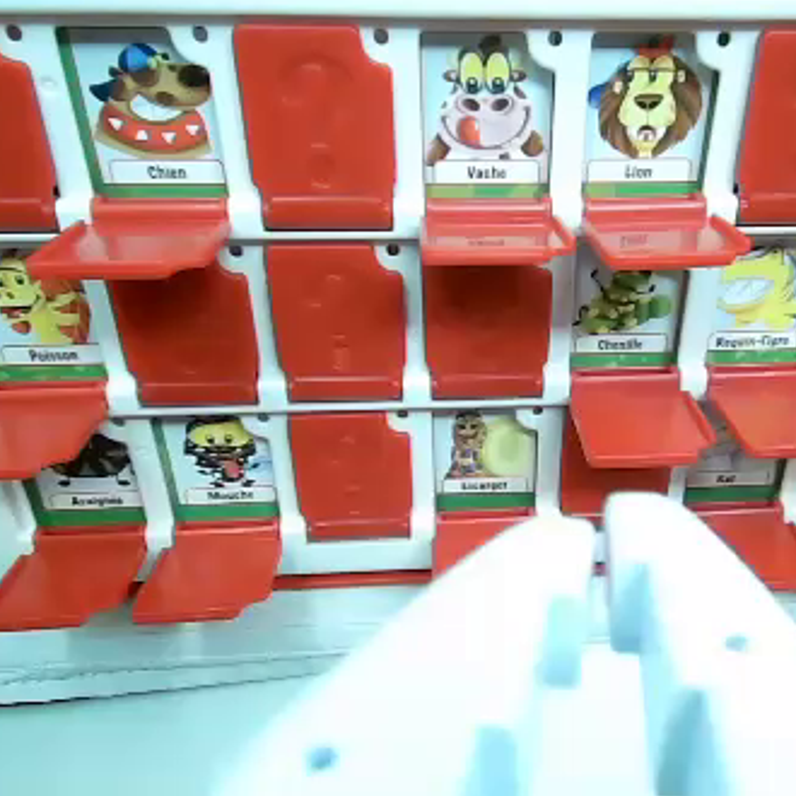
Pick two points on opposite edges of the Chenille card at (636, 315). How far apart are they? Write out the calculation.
Actual span ~ 2.3 cm
Opposite edges: (578, 312), (677, 318)
Apparent span = sqrt((677 - 578)**2 + (318 - 312)**2) = 99 px
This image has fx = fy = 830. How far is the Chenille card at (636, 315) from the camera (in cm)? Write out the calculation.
Depth = focal length * actual span / apparent span = 830 * 2.3 / 99 = 19.3 cm
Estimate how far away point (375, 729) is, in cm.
6.5
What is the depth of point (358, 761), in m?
0.06
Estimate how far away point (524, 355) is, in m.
0.19
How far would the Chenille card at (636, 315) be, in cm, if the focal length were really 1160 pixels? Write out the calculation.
Depth = focal length * actual span / apparent span = 1160 * 2.3 / 99 = 26.9 cm
